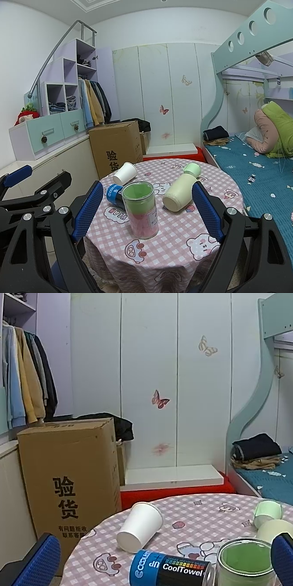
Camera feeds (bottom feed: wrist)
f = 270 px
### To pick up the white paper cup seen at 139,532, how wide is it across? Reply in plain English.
The white paper cup seen at 139,532 measures 6.1 centimeters across.

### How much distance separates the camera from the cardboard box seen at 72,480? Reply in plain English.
The camera is separated from the cardboard box seen at 72,480 by 117.9 centimeters.

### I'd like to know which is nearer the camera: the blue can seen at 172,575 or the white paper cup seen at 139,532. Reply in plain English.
The nearer to the camera, of the blue can seen at 172,575 and the white paper cup seen at 139,532, is the blue can.

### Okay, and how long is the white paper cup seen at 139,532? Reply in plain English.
The longest side of the white paper cup seen at 139,532 is approximately 10.7 centimeters.

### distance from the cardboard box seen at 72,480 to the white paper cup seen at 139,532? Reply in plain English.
The direct distance between the cardboard box seen at 72,480 and the white paper cup seen at 139,532 works out to 80.8 centimeters.

